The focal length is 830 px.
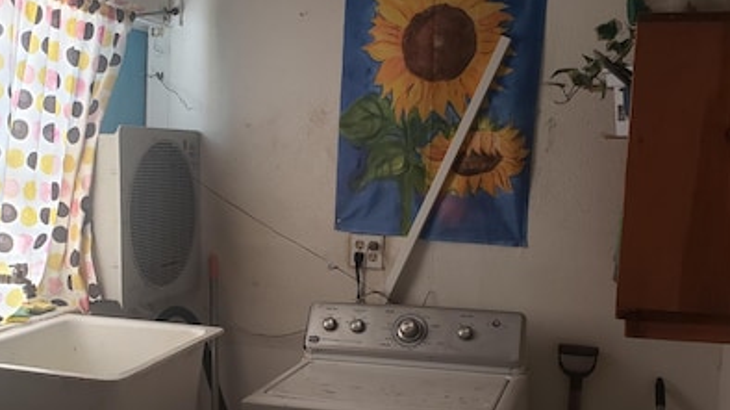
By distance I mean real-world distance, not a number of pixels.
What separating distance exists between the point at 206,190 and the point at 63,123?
721mm

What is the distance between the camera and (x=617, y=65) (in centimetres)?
203

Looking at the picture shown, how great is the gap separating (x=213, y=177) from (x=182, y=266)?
36 centimetres

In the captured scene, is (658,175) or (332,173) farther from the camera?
(332,173)

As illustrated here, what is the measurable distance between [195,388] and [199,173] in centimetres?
98

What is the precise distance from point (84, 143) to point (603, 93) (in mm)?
1550

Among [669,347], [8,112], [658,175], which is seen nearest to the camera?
[658,175]

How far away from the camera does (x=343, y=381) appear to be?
2.26m

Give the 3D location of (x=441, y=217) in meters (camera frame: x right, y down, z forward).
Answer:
(0.25, 0.04, 2.73)

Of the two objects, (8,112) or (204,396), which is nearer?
(8,112)

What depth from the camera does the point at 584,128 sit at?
262 centimetres

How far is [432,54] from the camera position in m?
2.72

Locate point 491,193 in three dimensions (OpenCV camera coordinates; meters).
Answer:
(0.40, -0.03, 2.68)

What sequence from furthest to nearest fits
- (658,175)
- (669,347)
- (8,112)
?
(669,347), (8,112), (658,175)

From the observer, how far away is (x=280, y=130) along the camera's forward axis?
2.88 meters

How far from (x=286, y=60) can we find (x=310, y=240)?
623 mm

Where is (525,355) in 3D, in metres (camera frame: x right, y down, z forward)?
(0.47, 0.44, 2.45)

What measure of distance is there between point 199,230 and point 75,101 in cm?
73

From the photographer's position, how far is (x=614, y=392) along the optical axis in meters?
2.62

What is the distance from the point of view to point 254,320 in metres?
2.90

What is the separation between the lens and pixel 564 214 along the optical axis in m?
2.65

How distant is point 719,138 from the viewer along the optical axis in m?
1.51
